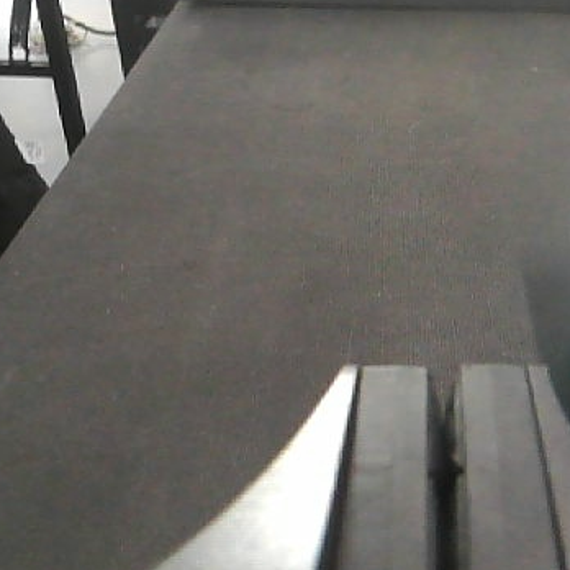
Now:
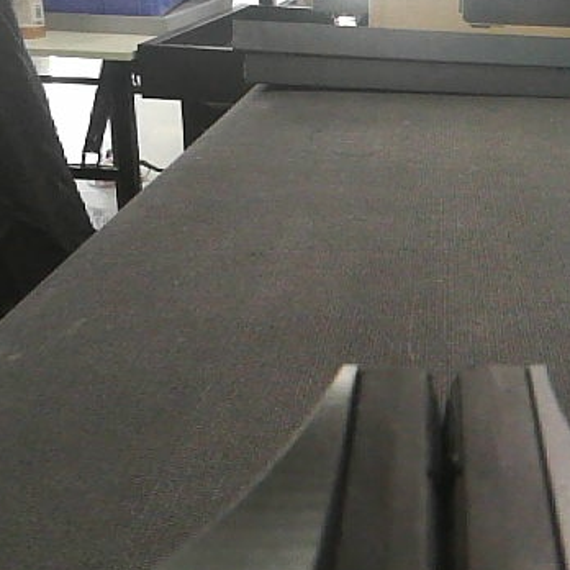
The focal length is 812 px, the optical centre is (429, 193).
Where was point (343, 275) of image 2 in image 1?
[279, 292]
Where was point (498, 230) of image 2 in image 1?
[438, 215]
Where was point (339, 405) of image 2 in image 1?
on the gripper
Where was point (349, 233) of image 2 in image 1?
[286, 228]
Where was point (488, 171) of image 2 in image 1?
[430, 127]
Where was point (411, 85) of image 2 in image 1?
[351, 1]
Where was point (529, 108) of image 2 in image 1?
[475, 29]
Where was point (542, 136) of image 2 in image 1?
[488, 72]
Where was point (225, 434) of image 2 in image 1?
[163, 525]
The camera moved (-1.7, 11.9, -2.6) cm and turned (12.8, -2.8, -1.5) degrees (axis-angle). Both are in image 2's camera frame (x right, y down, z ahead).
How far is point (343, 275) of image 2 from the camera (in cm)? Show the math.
Same point in image 1: (279, 292)
Lens distortion: small
Without the rotation = (279, 292) rotated by (-12.8, 2.8, 1.5) degrees = (308, 479)
Disparity in y = 479 − 275 = 204 px
Pixels from centre = 479 − 193 = 286 px
Depth = (focal length × move down − pixels from centre × move ahead) ÷ disparity = (812 × 11.9 − 286 × (-2.6)) ÷ 204 = (9662.8 − (-743.6)) ÷ 204 = 10406.4 ÷ 204 = 51.0 cm
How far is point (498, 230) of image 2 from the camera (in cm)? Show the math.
Same point in image 1: (438, 215)
Lens distortion: small
Without the rotation = (438, 215) rotated by (-12.8, 2.8, 1.5) degrees = (476, 402)
Disparity in y = 402 − 230 = 172 px
Pixels from centre = 402 − 193 = 209 px
Depth = (focal length × move down − pixels from centre × move ahead) ÷ disparity = (812 × 11.9 − 209 × (-2.6)) ÷ 172 = (9662.8 − (-543.4)) ÷ 172 = 10206.2 ÷ 172 = 59.3 cm
